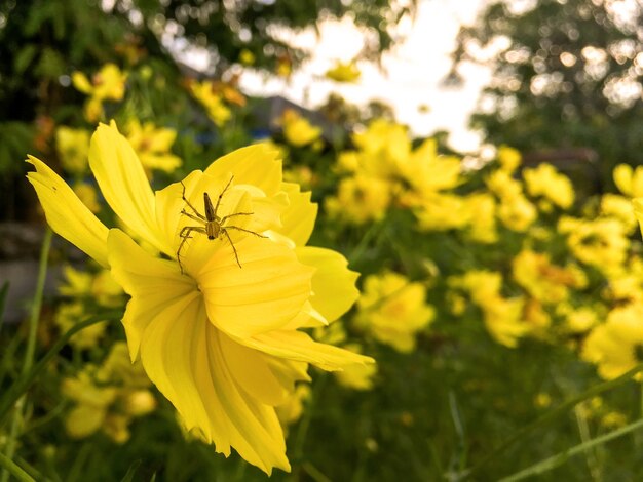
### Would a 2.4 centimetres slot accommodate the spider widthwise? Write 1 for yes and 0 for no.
1

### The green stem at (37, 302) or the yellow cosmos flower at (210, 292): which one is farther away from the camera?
green stem

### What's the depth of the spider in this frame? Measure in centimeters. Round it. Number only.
17

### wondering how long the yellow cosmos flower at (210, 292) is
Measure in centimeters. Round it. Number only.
7

